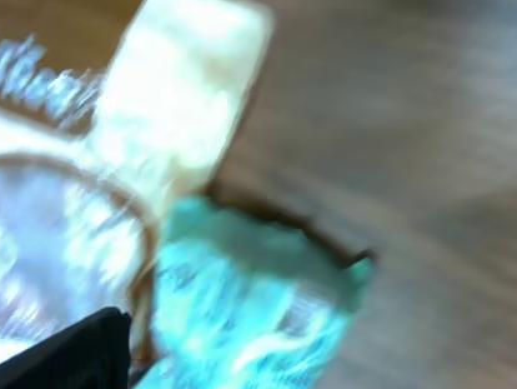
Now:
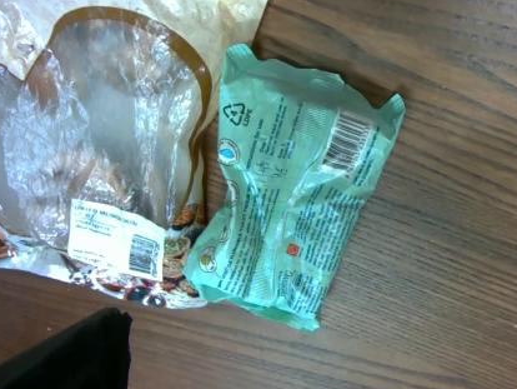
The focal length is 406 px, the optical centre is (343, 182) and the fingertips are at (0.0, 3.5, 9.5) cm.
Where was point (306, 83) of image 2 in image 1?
[261, 244]
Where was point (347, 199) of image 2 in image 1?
[300, 373]
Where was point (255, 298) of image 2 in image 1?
out of view
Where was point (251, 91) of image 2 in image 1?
[195, 255]
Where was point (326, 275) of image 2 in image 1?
out of view
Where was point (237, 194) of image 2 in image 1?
[172, 364]
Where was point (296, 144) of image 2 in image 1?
[242, 315]
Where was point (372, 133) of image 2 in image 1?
[334, 302]
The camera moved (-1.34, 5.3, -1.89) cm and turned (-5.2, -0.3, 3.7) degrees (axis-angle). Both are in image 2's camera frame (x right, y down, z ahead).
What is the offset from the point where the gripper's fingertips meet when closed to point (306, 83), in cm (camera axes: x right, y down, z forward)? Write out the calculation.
In image 1: (261, 244)
Lens distortion: small
Without the rotation = (261, 244) rotated by (5.2, 0.3, -3.7) degrees = (267, 212)
Shift in y = 212 - 83 = 129 px
Pixels from centre = 212 - 182 = 30 px
Depth = (focal length * move down - pixels from centre * move ahead) / shift = (406 * 5.3 - 30 * (-1.89)) / 129 = (2151.8 - (-56.7)) / 129 = 2208.5 / 129 = 17.1 cm
Right of the camera = (x - centre x) * depth / focal length = (306 - 343) * 17.1 / 406 = -1.6 cm
Down from the camera = (y - centre y) * depth / focal length = (83 - 182) * 17.1 / 406 = -4.2 cm
From the fingertips = (right, down, depth) - fingertips = (-1.6, -4.2, 17.1) - (0.0, 3.5, 9.5) = (-1.6, -7.7, 7.6) cm
Between the fingers? no
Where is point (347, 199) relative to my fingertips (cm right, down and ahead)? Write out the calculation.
In image 1: (300, 373)
Lens distortion: small
Without the rotation = (300, 373) rotated by (5.2, 0.3, -3.7) degrees = (314, 332)
Shift in y = 332 - 199 = 133 px
Pixels from centre = 332 - 182 = 150 px
Depth = (focal length * move down - pixels from centre * move ahead) / shift = (406 * 5.3 - 150 * (-1.89)) / 133 = (2151.8 - (-283.5)) / 133 = 2435.3 / 133 = 18.3 cm
Right of the camera = (x - centre x) * depth / focal length = (347 - 343) * 18.3 / 406 = 0.2 cm
Down from the camera = (y - centre y) * depth / focal length = (199 - 182) * 18.3 / 406 = 0.8 cm
From the fingertips = (right, down, depth) - fingertips = (0.2, 0.8, 18.3) - (0.0, 3.5, 9.5) = (0.2, -2.7, 8.8) cm
Between the fingers? no
